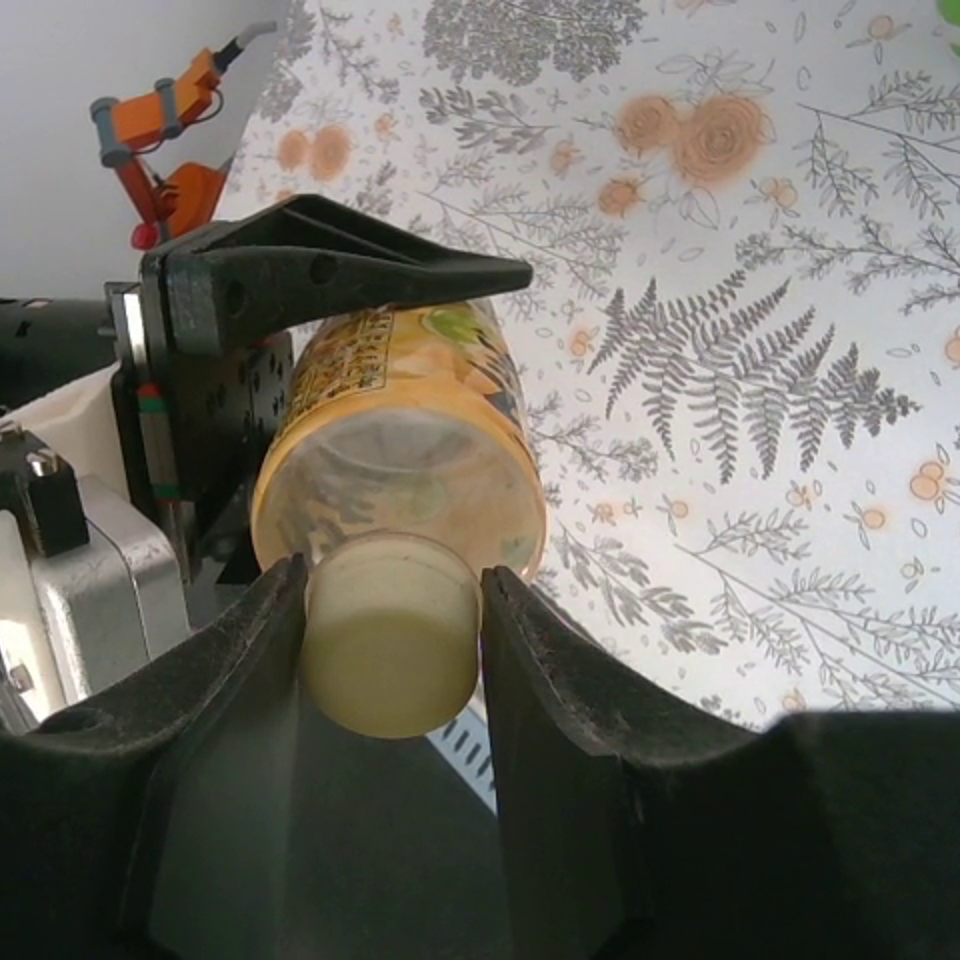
- the yellow bottle est. width: 6.2 cm
- depth at the yellow bottle: 16.3 cm
- the yellow bottle at (397, 479)–the pale yellow cap at (393, 599) distance: 3.8 cm
